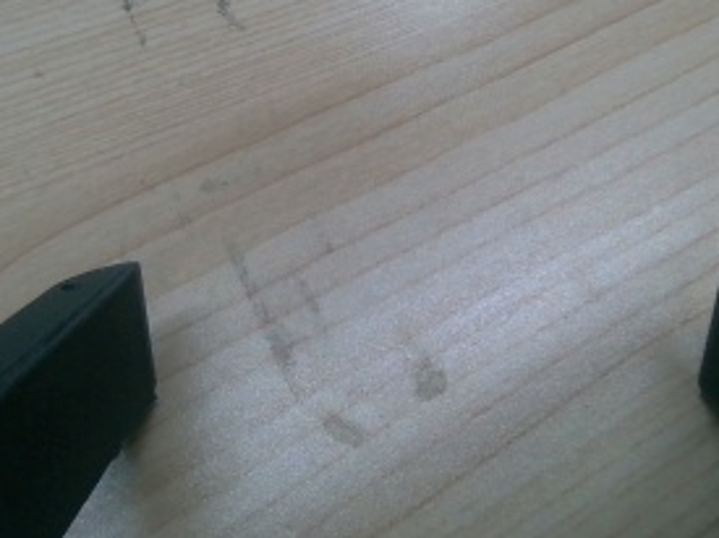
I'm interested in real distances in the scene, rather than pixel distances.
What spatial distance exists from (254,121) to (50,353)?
74 mm

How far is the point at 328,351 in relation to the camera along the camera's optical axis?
103 millimetres

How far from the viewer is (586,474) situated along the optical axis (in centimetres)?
9.4

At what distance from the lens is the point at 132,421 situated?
8.1cm

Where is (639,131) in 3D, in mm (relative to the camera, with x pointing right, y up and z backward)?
(61, 30, -122)

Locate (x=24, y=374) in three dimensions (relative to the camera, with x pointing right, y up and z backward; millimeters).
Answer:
(-35, -11, -59)

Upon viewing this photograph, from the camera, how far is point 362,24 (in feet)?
0.443

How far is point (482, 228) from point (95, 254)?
0.250 feet

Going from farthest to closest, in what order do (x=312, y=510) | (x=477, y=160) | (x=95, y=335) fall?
(x=477, y=160), (x=312, y=510), (x=95, y=335)

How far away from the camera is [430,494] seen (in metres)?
0.093

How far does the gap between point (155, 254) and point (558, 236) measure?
79 mm

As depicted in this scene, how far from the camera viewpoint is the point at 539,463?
0.312 ft

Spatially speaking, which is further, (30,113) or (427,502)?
(30,113)

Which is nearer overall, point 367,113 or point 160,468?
point 160,468

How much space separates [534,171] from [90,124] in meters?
0.097

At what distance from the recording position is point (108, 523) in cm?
9.2

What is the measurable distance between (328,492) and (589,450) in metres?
0.044

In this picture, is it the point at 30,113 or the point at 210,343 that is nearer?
the point at 210,343

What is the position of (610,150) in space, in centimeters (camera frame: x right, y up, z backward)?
(5.4, 2.6, -12.0)

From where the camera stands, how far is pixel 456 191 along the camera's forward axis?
11.6cm

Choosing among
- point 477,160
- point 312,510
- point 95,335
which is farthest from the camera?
point 477,160

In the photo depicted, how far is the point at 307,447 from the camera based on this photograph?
0.096 meters

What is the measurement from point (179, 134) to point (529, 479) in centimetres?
9.7
